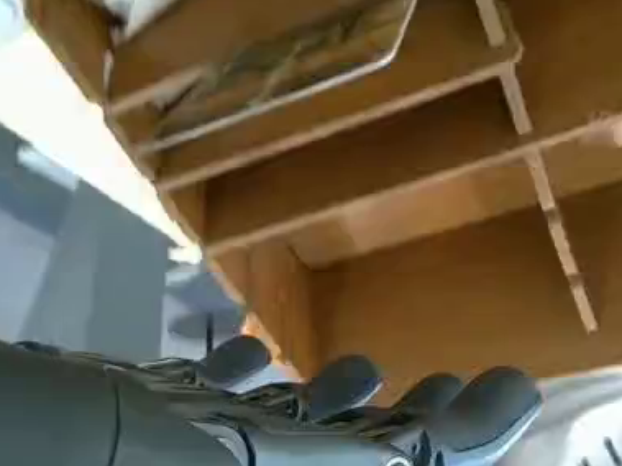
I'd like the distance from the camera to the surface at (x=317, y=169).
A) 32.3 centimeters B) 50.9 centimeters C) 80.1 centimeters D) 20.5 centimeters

D

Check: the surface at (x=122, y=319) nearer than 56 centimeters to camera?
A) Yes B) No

B

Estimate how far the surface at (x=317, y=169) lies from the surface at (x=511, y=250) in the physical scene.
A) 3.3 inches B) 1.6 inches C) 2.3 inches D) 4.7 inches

A

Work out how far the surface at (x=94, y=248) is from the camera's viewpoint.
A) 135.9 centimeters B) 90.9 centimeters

A

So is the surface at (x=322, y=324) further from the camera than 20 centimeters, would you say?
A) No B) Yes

B

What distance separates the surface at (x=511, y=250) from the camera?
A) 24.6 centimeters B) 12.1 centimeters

A

